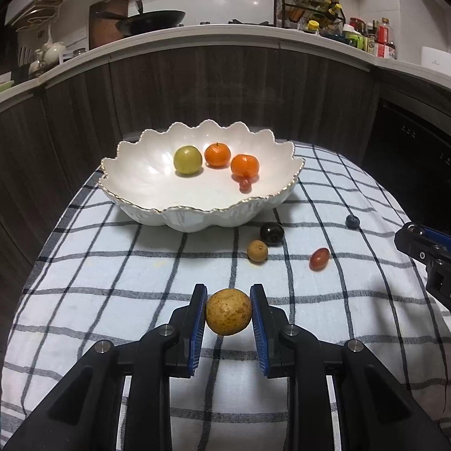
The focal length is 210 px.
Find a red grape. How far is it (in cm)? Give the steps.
Location: (319, 259)
Edges: (313, 271), (325, 247)
Size in the image = √((325 - 313)² + (271 - 247)²) = 27 px
Physical size ≈ 2.9 cm
Depth = focal length × physical size / size in the image = 210 × 2.9 / 27 = 22.6 cm
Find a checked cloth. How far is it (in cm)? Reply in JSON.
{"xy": [126, 277], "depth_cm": 20.8}
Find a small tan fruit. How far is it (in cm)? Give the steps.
Location: (257, 250)
Edges: (257, 239), (257, 264)
Size in the image = 264 - 239 = 25 px
Physical size ≈ 2.6 cm
Depth = focal length × physical size / size in the image = 210 × 2.6 / 25 = 21.8 cm
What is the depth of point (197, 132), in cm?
38.0
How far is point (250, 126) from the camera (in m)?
0.70
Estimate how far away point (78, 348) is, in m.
0.14
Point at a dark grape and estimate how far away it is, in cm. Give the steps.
Location: (271, 233)
Edges: (259, 234), (283, 234)
Size in the image = 283 - 259 = 24 px
Physical size ≈ 2.8 cm
Depth = focal length × physical size / size in the image = 210 × 2.8 / 24 = 24.5 cm
